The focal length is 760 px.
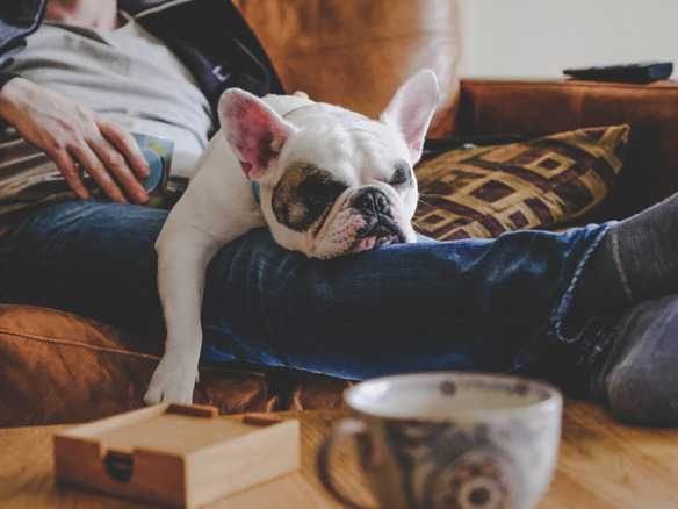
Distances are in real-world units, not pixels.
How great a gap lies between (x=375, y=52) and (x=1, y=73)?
84 cm

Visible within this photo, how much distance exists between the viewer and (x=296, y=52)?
5.79 ft

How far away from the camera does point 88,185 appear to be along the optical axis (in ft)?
4.26

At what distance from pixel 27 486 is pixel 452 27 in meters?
1.59

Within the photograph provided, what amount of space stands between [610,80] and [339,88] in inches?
23.2

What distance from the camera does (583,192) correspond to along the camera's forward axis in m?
1.34

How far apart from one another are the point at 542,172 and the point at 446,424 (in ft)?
3.54

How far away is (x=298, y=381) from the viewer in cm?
107

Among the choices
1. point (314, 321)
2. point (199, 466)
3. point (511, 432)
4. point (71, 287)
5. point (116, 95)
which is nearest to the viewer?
point (511, 432)

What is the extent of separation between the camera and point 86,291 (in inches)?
41.8

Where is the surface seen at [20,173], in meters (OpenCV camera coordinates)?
(-0.54, -0.14, 1.31)

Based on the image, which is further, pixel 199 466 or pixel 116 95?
pixel 116 95

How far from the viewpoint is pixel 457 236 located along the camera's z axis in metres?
1.23

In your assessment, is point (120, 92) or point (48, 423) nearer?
point (48, 423)

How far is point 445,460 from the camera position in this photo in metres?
0.35

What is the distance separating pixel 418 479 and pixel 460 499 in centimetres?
2

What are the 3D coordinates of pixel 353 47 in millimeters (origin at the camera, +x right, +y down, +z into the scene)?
(34, -476, 1751)

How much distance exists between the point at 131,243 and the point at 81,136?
8.7 inches

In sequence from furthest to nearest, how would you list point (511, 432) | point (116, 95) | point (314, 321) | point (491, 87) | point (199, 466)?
point (491, 87) → point (116, 95) → point (314, 321) → point (199, 466) → point (511, 432)

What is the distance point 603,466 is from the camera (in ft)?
1.66

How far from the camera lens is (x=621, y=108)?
1.48 metres

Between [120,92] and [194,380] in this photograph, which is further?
[120,92]

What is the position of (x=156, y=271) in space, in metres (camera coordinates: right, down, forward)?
(-0.24, 0.02, 1.03)
